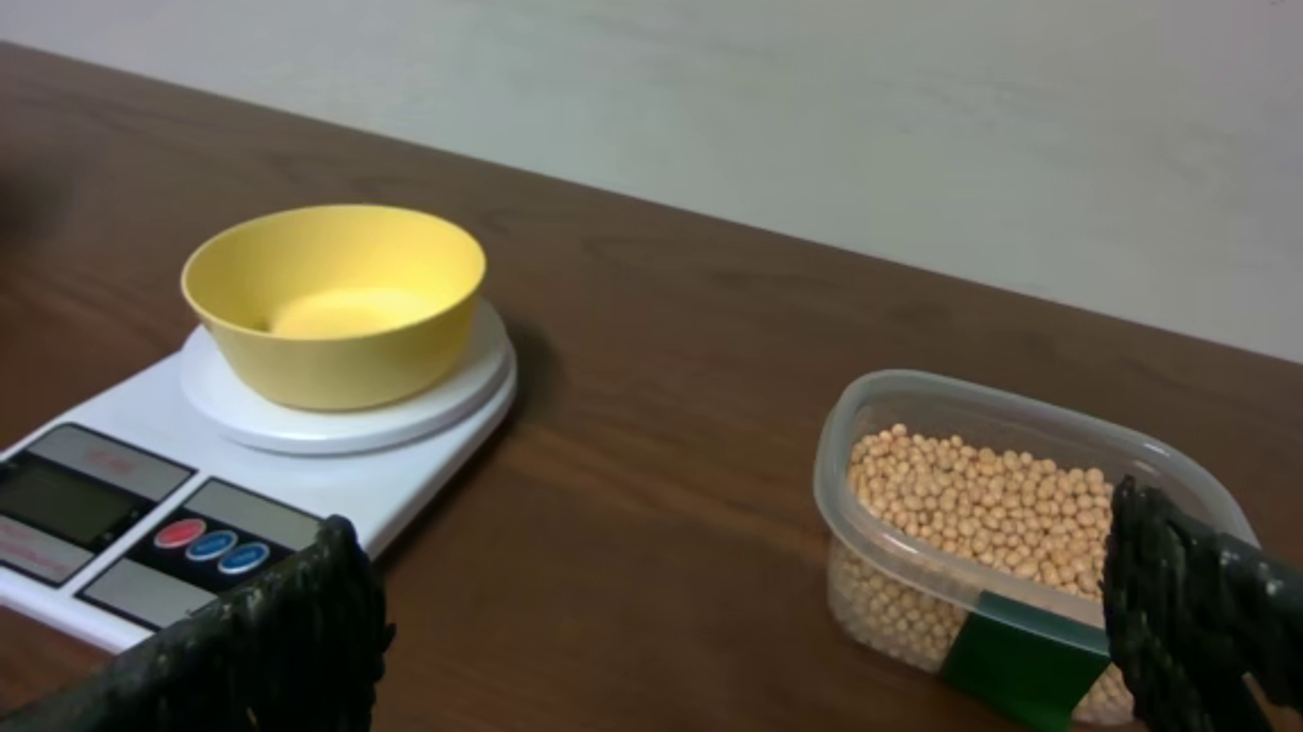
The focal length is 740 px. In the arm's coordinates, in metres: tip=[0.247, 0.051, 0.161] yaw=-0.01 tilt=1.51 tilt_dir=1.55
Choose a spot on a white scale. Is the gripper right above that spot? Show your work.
White scale: at (177, 483)
Spot straight below the gripper: below the image
Offset right in the image ≈ -0.192 m
Offset up in the image ≈ 0.151 m
Image right, in the arm's axes = (cos(yaw), sin(yaw)) = (cos(-0.01), sin(-0.01)) = (1.000, -0.010)
Image up, in the arm's axes = (-sin(yaw), cos(yaw)) = (0.010, 1.000)
Move = offset right · image right + offset up · image up = -0.192 · (1.000, -0.010) + 0.151 · (0.010, 1.000) = (-0.190, 0.153) m
Target = tip + move = (0.247, 0.051) + (-0.190, 0.153) = (0.057, 0.204) m
Length of the move = √((-0.190)² + 0.153²) = 0.244 m
Lined up (within 0.02 m)? 0.244 ≥ 0.02, so no
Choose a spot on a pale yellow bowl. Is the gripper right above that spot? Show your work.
Pale yellow bowl: at (329, 288)
Spot straight below the gripper: below the image
Offset right in the image ≈ -0.180 m
Offset up in the image ≈ 0.259 m
Image right, in the arm's axes = (cos(yaw), sin(yaw)) = (cos(-0.01), sin(-0.01)) = (1.000, -0.010)
Image up, in the arm's axes = (-sin(yaw), cos(yaw)) = (0.010, 1.000)
Move = offset right · image right + offset up · image up = -0.180 · (1.000, -0.010) + 0.259 · (0.010, 1.000) = (-0.177, 0.261) m
Target = tip + move = (0.247, 0.051) + (-0.177, 0.261) = (0.070, 0.312) m
Length of the move = √((-0.177)² + 0.261²) = 0.315 m
Lined up (within 0.02 m)? 0.315 ≥ 0.02, so no
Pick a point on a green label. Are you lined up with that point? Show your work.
Green label: at (1025, 656)
Spot straight below the gripper: below the image
Offset right in the image ≈ 0.118 m
Offset up in the image ≈ 0.091 m
Image right, in the arm's axes = (cos(yaw), sin(yaw)) = (cos(-0.01), sin(-0.01)) = (1.000, -0.010)
Image up, in the arm's axes = (-sin(yaw), cos(yaw)) = (0.010, 1.000)
Move = offset right · image right + offset up · image up = 0.118 · (1.000, -0.010) + 0.091 · (0.010, 1.000) = (0.119, 0.090) m
Target = tip + move = (0.247, 0.051) + (0.119, 0.090) = (0.366, 0.141) m
Length of the move = √(0.119² + 0.090²) = 0.149 m
Lined up (within 0.02 m)? 0.149 ≥ 0.02, so no
